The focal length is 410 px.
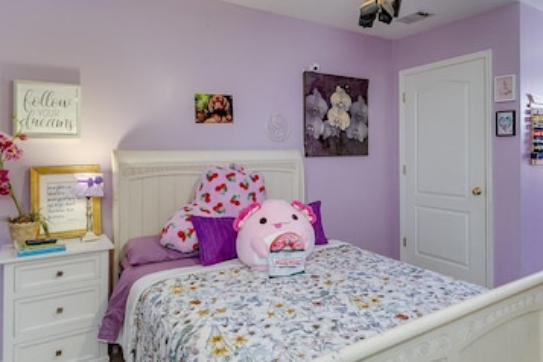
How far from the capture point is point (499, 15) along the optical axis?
2.97 meters

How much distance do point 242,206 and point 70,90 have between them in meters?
1.28

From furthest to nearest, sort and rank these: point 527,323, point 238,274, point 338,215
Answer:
point 338,215 > point 238,274 > point 527,323

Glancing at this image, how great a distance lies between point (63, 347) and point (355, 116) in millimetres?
2811

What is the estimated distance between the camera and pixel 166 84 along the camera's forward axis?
3.05 metres

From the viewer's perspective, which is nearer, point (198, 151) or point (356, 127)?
point (198, 151)

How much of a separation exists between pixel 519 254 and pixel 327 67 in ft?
7.46

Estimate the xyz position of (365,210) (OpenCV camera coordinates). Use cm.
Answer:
(96, 29, 398)

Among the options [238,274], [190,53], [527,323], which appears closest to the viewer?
[527,323]

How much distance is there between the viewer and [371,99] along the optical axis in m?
3.98

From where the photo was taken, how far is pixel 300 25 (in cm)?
351

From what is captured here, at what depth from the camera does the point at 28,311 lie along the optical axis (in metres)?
2.39

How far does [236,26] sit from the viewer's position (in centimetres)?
324

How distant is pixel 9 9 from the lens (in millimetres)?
2629

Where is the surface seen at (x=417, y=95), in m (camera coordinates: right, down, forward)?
(1.45, -0.85, 3.78)

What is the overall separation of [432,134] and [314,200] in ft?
4.19

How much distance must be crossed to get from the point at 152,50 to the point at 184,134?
62cm

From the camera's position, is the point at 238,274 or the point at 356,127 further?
the point at 356,127

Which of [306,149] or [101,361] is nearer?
[101,361]

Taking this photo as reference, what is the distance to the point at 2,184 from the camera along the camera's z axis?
2.54 m

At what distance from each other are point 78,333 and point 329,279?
1430 mm

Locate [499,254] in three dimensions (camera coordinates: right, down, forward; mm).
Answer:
(1867, 601, 3101)

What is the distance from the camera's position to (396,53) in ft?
13.2
